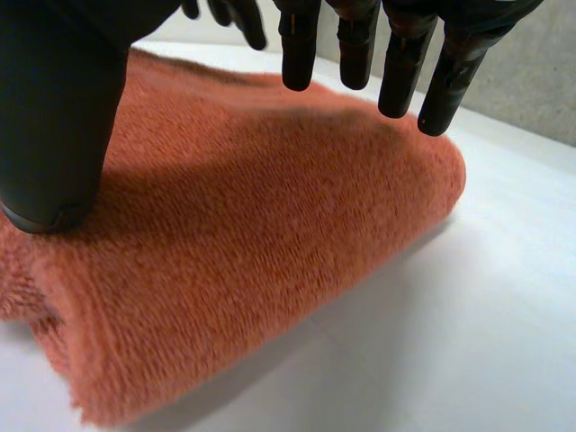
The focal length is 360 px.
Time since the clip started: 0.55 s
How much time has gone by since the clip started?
0.55 s
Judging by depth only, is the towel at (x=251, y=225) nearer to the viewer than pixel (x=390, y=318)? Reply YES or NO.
YES
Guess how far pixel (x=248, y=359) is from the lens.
12.3 centimetres
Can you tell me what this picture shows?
Black robotic fingers hover over a folded reddish-orange towel on a white surface, with a grey wall behind.
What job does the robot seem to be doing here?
Handling or folding a towel.
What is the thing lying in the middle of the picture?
It is a fuzzy, reddish-orange towel.
